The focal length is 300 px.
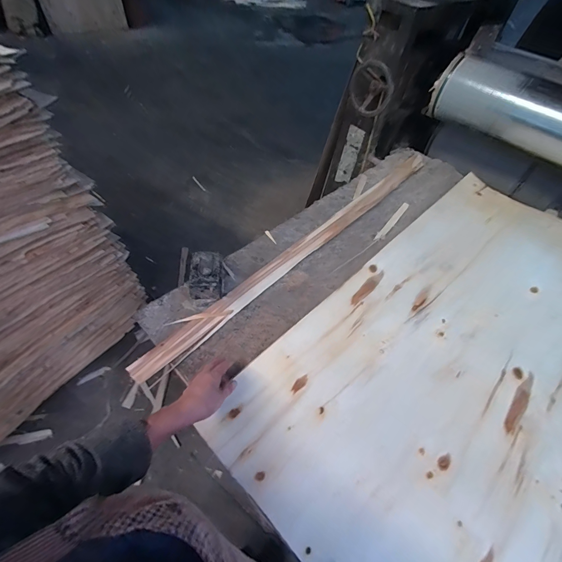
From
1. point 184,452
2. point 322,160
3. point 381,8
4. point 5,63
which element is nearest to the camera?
point 5,63

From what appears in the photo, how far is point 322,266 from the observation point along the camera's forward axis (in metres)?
0.82

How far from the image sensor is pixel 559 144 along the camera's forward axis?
3.119ft

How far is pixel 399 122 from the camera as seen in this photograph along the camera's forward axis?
120.3 centimetres

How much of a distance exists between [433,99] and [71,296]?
4.761ft

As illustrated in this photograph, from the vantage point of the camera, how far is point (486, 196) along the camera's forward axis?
1.03 metres

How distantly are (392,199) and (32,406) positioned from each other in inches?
59.37

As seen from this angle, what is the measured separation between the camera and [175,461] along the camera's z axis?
46.25 inches

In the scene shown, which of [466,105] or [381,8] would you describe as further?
[466,105]

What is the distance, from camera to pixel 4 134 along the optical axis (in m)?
0.71

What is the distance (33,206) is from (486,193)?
1.41m

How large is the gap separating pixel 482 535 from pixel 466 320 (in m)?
0.42

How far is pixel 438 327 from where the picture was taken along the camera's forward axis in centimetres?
71.5

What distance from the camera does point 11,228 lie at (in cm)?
80.4

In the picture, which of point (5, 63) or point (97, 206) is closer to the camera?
point (5, 63)

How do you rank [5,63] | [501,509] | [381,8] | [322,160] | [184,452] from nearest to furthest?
1. [501,509]
2. [5,63]
3. [381,8]
4. [184,452]
5. [322,160]

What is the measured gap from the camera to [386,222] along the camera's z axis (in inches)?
36.86

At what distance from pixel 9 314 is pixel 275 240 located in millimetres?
838

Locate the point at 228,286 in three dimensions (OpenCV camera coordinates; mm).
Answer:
(-131, 14, 748)

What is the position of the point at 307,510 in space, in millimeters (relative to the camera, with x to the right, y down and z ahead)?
(42, 371, 484)

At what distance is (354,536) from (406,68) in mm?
1304

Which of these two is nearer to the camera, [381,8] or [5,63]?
[5,63]

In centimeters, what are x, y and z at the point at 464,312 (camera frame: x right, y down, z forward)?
(45.4, 7.7, 74.3)
